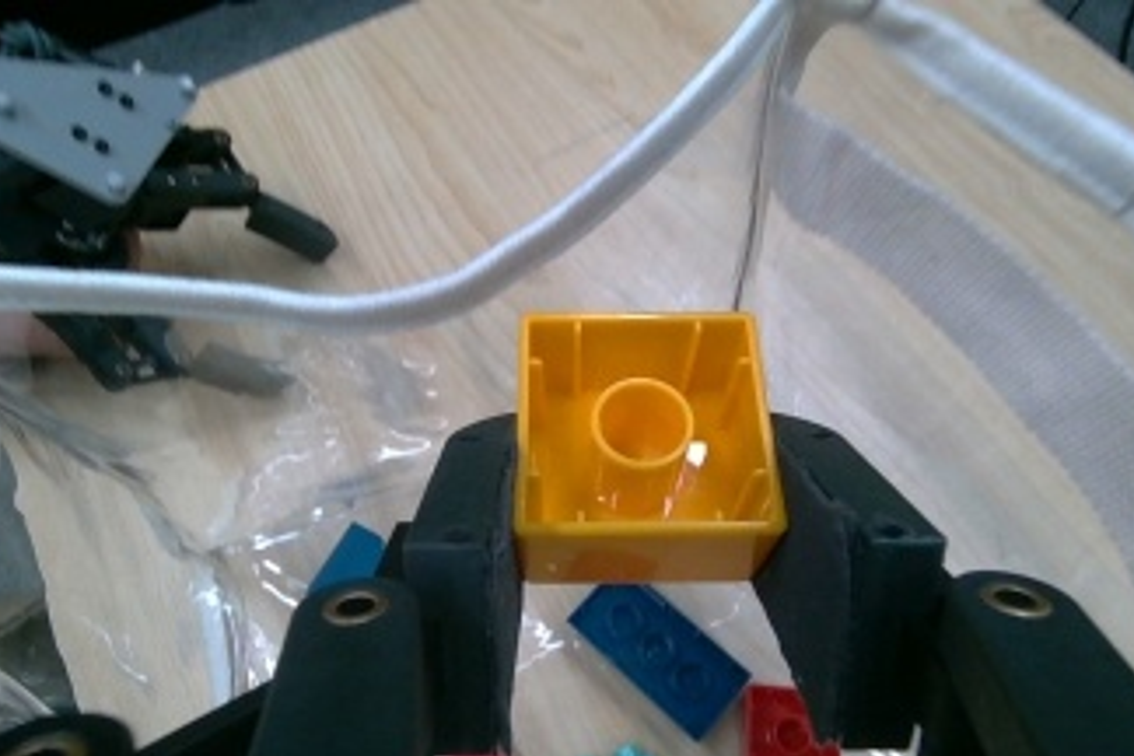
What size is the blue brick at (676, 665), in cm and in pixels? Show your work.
Real size ≈ 6.1 cm
Opposite edges: (596, 592), (723, 708)
Size in the image = √((723 - 596)² + (708 - 592)²) = 172 px
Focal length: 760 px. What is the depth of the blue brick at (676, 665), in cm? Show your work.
Distance = focal length × real size / size in the image = 760 × 6.1 / 172 = 27.0 cm
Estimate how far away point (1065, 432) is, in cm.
17.1
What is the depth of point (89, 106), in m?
0.250
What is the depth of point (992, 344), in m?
0.179
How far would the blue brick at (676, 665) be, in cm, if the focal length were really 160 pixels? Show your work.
Distance = focal length × real size / size in the image = 160 × 6.1 / 172 = 5.7 cm
